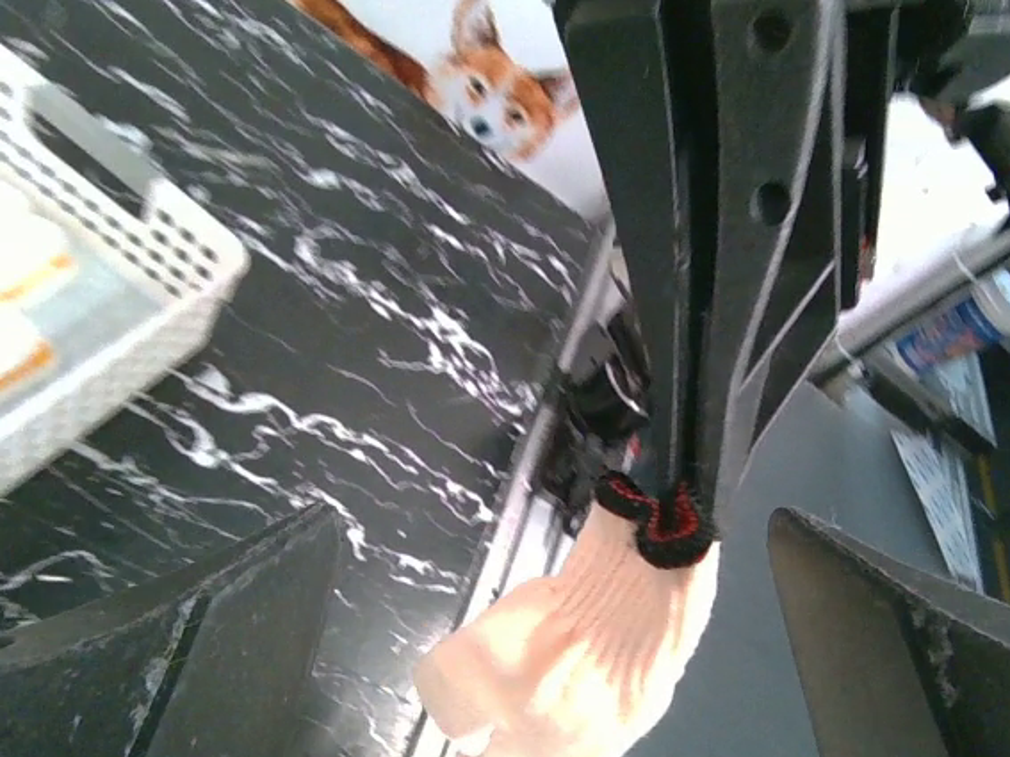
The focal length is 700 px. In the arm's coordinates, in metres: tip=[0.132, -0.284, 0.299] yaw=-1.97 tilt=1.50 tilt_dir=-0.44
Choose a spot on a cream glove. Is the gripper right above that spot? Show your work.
Cream glove: at (544, 690)
Where the gripper would land: (251, 749)
Error right in the image ≈ 0.031 m
Error up in the image ≈ -0.019 m (measured parallel to the ground, though from here the point appears above the landing spot)
Image right, in the arm's axes = (cos(yaw), sin(yaw)) = (cos(-1.97), sin(-1.97)) = (-0.389, -0.921)
Image up, in the arm's axes = (-sin(yaw), cos(yaw)) = (0.921, -0.389)
Move = error right · image right + error up · image up = 0.031 · (-0.389, -0.921) + (-0.019) · (0.921, -0.389) = (-0.030, -0.021) m
Target = tip + move = (0.132, -0.284) + (-0.030, -0.021) = (0.102, -0.305) m
Length of the move = √((-0.030)² + (-0.021)²) = 0.037 m
Lined up (within 0.02 m)? 0.037 ≥ 0.02, so no
